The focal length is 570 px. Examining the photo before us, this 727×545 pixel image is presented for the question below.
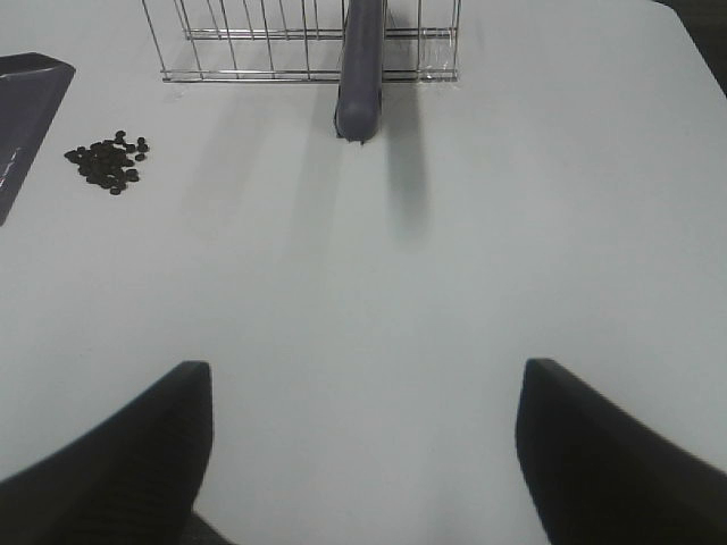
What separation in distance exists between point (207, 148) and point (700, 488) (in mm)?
493

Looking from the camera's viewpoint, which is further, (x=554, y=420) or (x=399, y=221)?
(x=399, y=221)

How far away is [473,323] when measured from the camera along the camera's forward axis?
1.285ft

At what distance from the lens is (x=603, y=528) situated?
86 mm

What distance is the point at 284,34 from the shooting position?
62.8cm

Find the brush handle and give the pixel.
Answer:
[361, 68]

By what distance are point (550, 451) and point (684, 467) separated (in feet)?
0.10

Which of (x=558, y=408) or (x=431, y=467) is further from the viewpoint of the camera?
(x=431, y=467)

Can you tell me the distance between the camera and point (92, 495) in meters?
0.07

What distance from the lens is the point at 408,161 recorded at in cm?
49.6

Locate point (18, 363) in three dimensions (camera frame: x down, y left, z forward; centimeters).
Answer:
(7.4, 22.9, 38.1)

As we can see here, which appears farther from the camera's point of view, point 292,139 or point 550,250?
point 292,139

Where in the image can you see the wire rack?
[261, 45]

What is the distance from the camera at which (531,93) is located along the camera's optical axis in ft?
1.81

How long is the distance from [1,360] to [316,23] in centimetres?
44.4

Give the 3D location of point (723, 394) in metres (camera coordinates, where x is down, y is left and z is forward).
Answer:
(0.088, -0.223, 0.356)

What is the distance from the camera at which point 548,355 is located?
1.230ft

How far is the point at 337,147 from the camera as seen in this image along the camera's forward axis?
510 mm

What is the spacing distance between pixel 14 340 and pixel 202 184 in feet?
0.59
